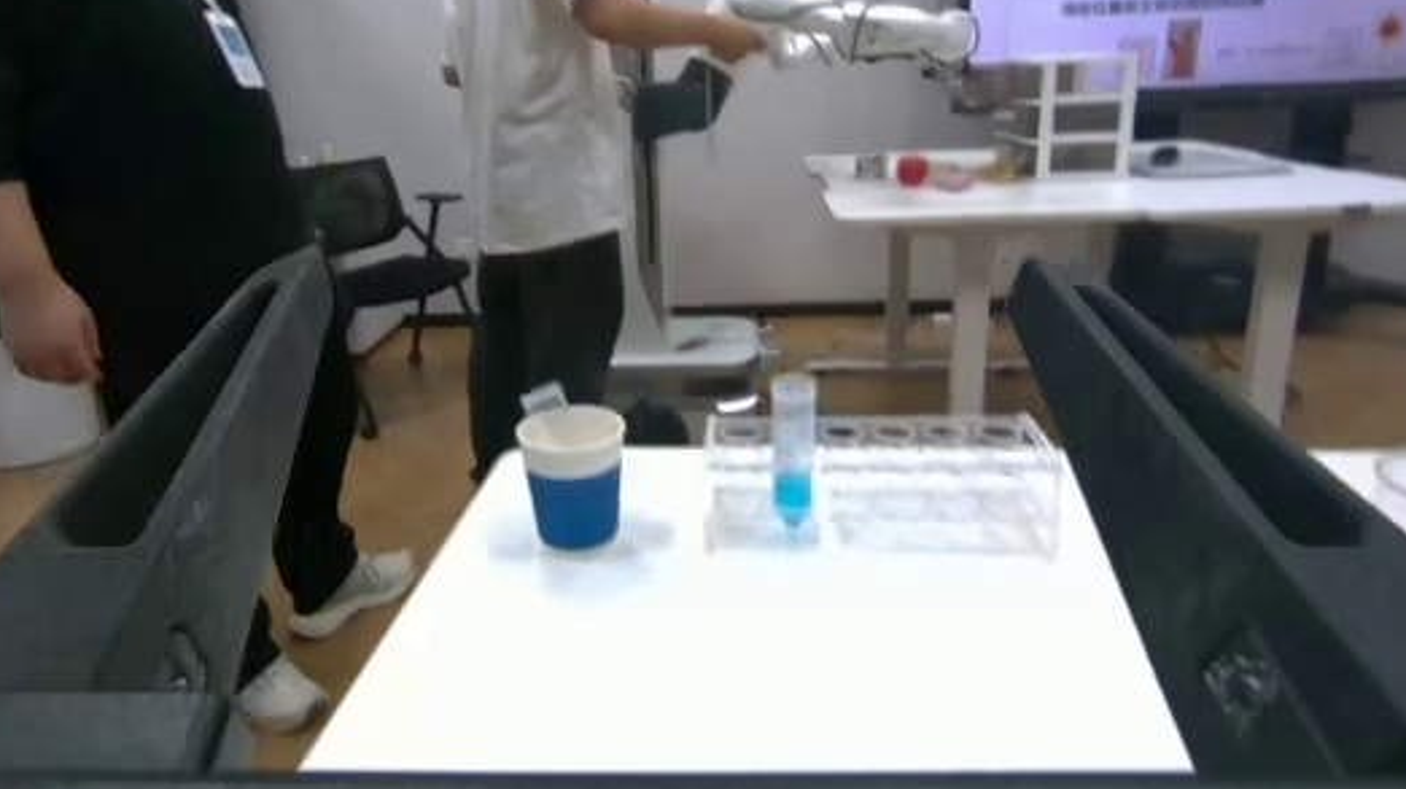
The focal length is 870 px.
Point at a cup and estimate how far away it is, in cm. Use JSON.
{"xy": [572, 437], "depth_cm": 64.0}
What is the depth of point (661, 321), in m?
2.346
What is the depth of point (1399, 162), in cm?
312.2
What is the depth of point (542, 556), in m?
0.628
